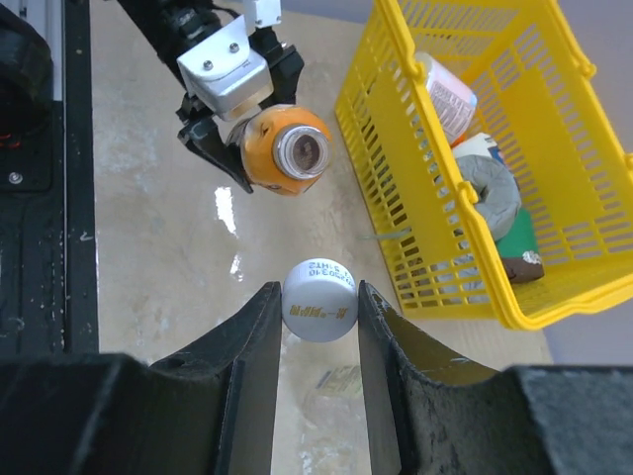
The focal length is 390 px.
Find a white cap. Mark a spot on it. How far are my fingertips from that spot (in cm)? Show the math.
Where the fingertips would meet: pixel (320, 290), depth: about 14.9 cm
White cap: pixel (318, 300), depth: about 14.2 cm
Forward = object depth - fingertip depth = 14.2 - 14.9 = -0.7 cm
Right of the fingertips: about -0.1 cm
Down from the fingertips: about 0.3 cm
Total distance = sqrt(forward^2 + right^2 + down^2) = sqrt((-0.7)^2 + (-0.1)^2 + 0.3^2) = 0.8 cm
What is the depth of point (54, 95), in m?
0.52
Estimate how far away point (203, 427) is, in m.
0.06
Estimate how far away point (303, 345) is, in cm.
53.6
